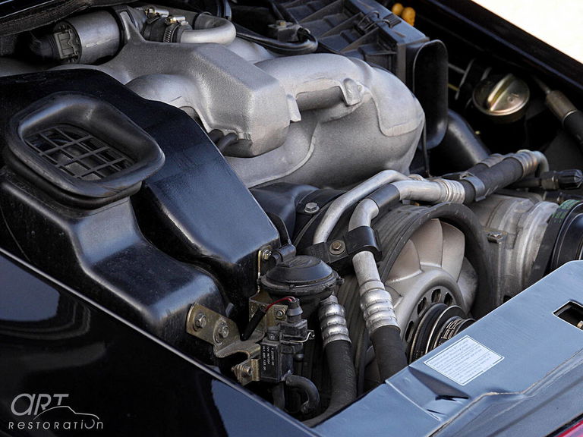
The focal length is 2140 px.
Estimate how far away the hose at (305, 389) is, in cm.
183.5
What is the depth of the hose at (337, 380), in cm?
183.7
